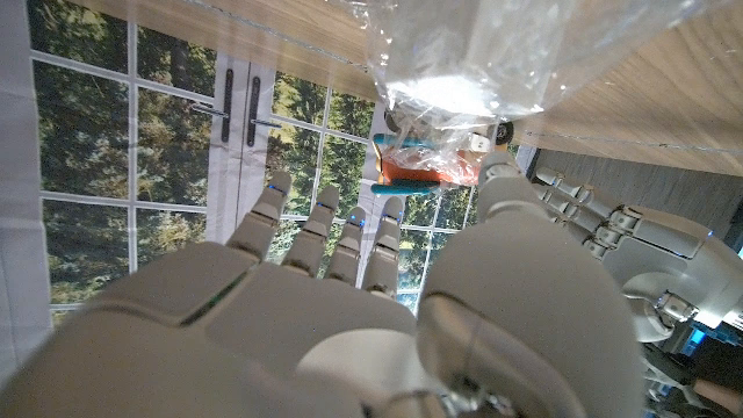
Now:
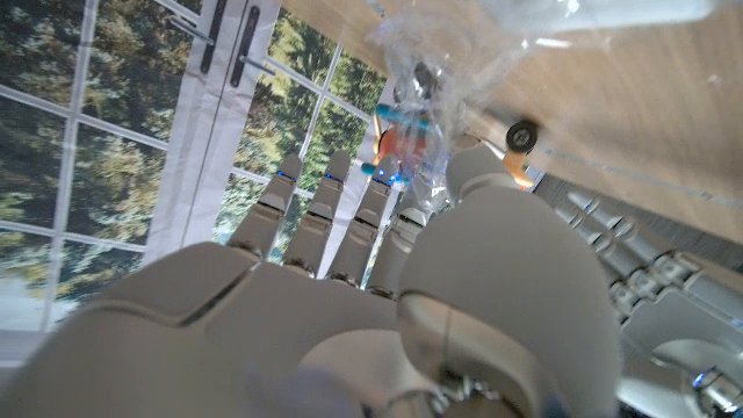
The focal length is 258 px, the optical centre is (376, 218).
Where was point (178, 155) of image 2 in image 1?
[216, 214]
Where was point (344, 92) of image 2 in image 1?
[340, 124]
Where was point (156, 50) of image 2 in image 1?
[185, 134]
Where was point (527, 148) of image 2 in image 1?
[506, 139]
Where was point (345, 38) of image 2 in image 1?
[332, 83]
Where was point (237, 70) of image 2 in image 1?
[250, 132]
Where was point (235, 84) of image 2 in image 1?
[250, 144]
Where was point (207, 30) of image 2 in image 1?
[221, 107]
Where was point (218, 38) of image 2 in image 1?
[231, 111]
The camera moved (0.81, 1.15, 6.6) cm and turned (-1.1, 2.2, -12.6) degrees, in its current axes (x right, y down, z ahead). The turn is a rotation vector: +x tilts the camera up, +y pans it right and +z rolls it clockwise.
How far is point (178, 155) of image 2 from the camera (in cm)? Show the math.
Same point in image 1: (216, 214)
Lens distortion: small
Without the rotation = (216, 214) rotated by (1.1, -2.2, 12.6) degrees = (207, 172)
Parallax in x = 207 − 178 = 29 px
Pixels from centre = 207 − 376 = -169 px
Depth = (focal length × move right − pixels from centre × move ahead) / parallax = (258 × 0.81 − (-169) × 6.6) / 29 = (208.98 − (-1115.4)) / 29 = 1324.38 / 29 = 45.7 cm
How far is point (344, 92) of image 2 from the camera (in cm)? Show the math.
Same point in image 1: (340, 124)
Lens distortion: small, but non-square pixels can throw off triangulation
Estimated depth ≈ 53.6 cm
